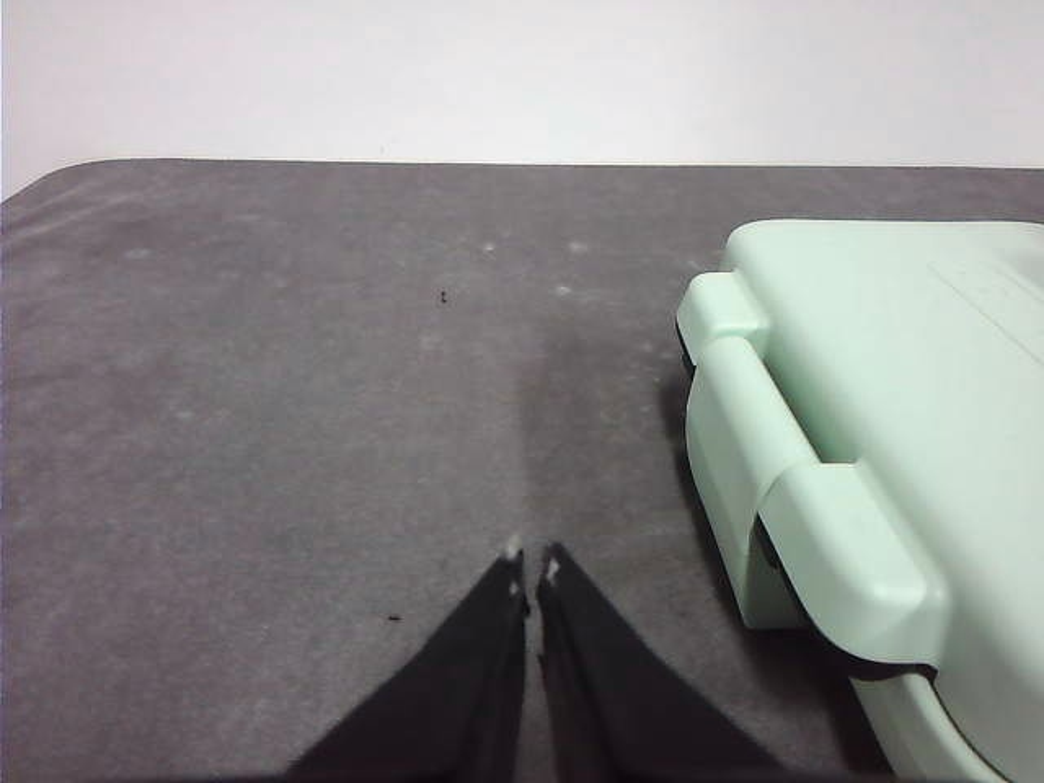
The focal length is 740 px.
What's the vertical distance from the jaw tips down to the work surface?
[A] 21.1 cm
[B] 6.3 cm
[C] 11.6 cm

[C]

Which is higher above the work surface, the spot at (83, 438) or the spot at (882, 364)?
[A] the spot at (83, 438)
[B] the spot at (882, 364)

[B]

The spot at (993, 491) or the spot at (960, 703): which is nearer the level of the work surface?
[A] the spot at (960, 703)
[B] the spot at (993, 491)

[A]

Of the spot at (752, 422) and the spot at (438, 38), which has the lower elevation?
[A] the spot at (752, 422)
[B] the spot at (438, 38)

[A]

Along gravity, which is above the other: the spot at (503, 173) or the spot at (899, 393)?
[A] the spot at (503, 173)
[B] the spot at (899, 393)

[B]

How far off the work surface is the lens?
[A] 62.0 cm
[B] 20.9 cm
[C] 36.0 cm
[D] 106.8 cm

[B]

